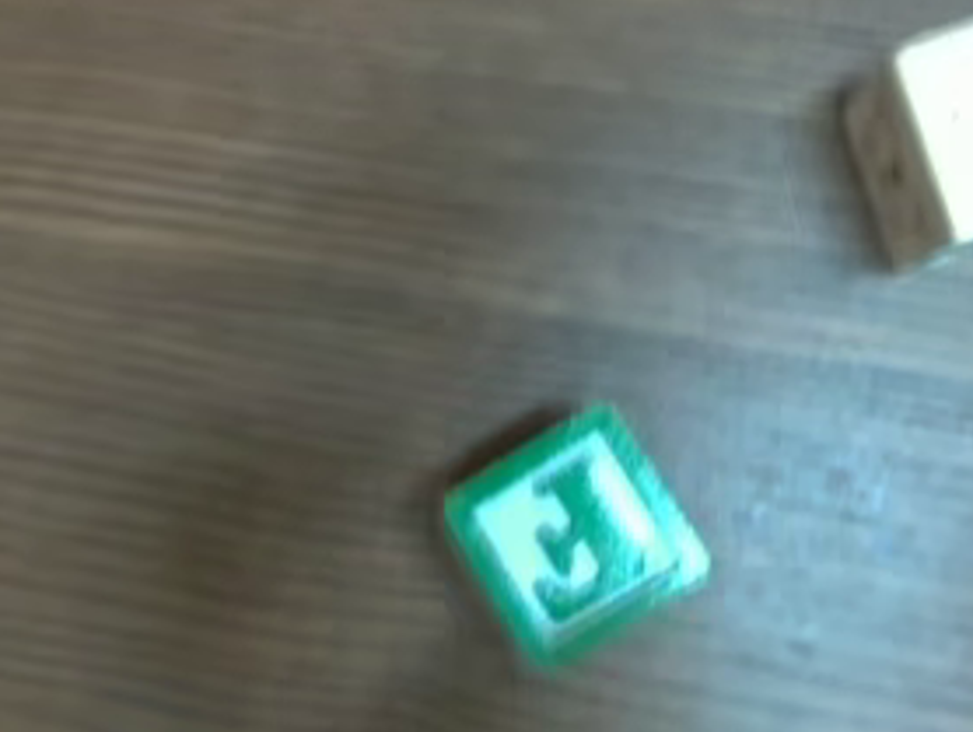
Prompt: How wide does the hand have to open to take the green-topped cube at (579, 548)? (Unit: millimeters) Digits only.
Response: 31

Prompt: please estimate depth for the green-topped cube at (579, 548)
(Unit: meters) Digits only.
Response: 0.169

